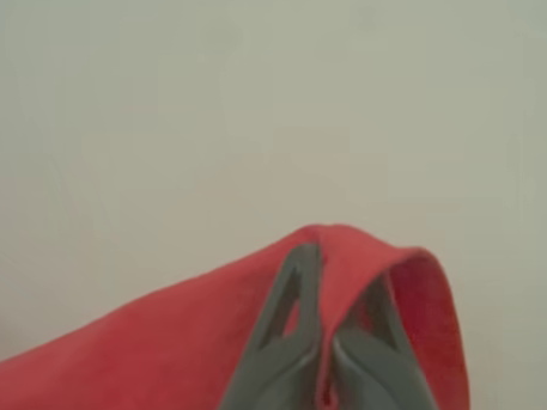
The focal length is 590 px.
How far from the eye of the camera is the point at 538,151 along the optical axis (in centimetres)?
22.4

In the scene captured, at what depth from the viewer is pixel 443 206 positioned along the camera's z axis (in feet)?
0.787

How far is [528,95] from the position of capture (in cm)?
22.3

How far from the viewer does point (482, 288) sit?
0.783 feet

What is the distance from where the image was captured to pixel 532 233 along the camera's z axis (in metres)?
0.228

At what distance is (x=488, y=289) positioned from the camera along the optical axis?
0.238 m

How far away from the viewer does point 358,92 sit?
0.255 metres

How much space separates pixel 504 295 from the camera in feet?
0.773
